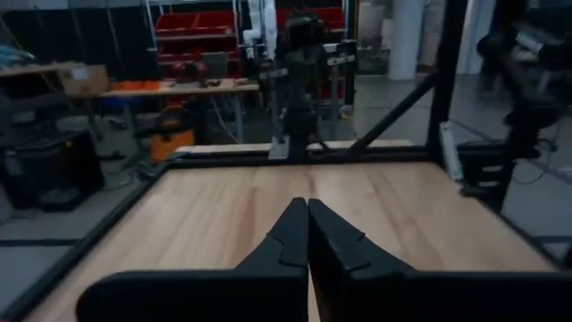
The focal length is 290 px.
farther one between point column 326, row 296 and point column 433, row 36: Point column 433, row 36.
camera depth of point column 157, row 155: 279 cm.
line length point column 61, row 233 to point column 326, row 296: 256 cm.
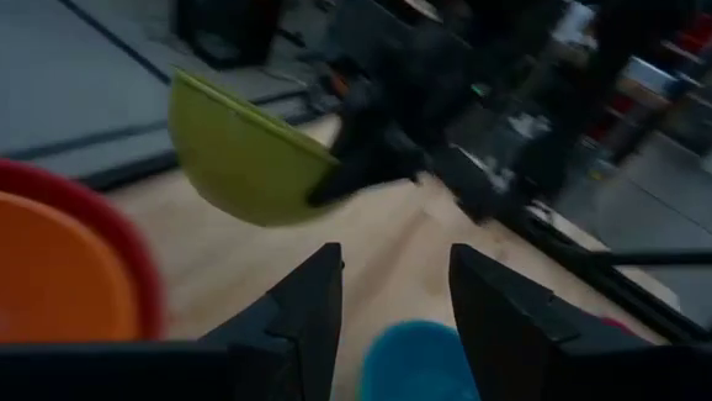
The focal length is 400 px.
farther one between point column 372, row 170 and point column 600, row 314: Point column 600, row 314.
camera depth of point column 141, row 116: 194 cm.
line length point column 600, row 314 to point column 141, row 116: 203 cm.
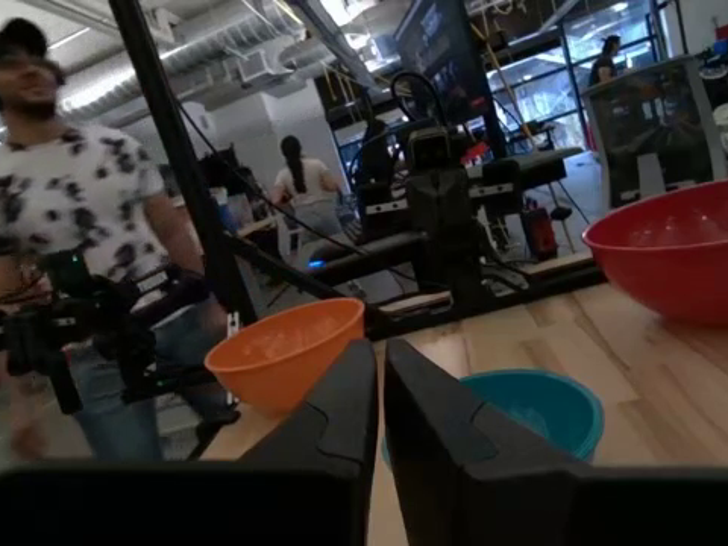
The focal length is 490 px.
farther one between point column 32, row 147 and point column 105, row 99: Point column 105, row 99.
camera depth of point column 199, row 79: 503 cm.
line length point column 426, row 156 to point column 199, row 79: 512 cm.
